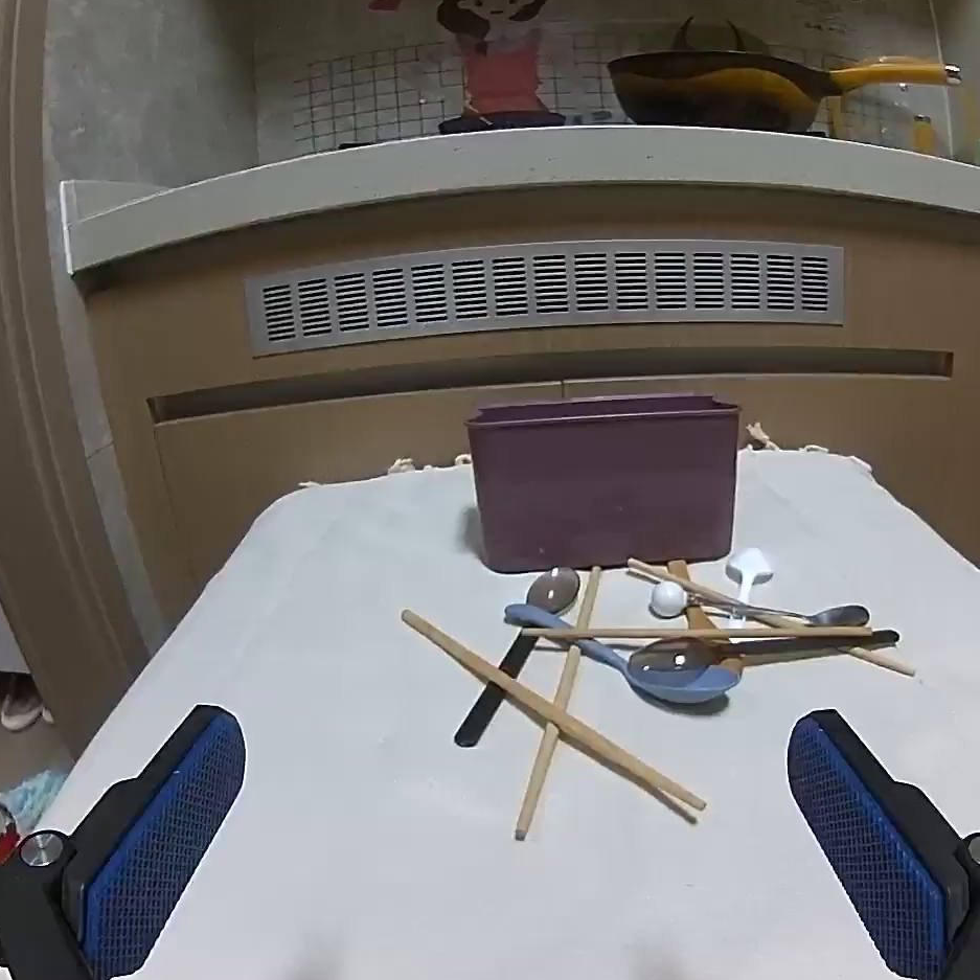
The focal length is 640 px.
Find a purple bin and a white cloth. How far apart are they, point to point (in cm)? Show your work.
Purple bin: pixel (590, 479), depth ≈ 42.3 cm
White cloth: pixel (363, 937), depth ≈ 19.7 cm
Gap across the image ≈ 20.9 cm
Depth gap = 42.3 - 19.7 = 22.6 cm
Straight-line distance = √(gap across the image² + depth gap²) = √(20.9² + 22.6²) = 30.8 cm
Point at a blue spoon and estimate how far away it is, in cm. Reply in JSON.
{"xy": [677, 687], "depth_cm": 30.6}
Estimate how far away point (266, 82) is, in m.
0.933
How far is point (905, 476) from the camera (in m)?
0.630
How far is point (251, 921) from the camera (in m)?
0.199
